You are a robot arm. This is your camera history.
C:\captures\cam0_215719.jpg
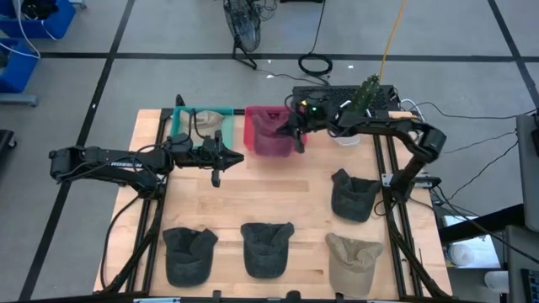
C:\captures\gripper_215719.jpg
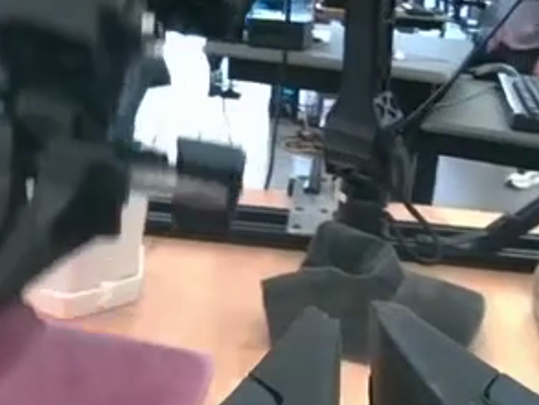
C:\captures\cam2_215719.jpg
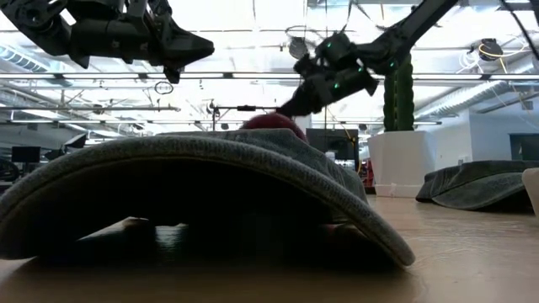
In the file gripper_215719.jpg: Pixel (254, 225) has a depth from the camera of 69.2 centimetres.
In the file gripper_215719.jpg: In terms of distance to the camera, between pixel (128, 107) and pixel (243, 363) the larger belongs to pixel (243, 363).
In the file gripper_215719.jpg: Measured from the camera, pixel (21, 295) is 25.3 centimetres away.
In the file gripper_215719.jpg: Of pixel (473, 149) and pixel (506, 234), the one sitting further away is pixel (473, 149).
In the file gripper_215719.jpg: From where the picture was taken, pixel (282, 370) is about 7.5 centimetres away.
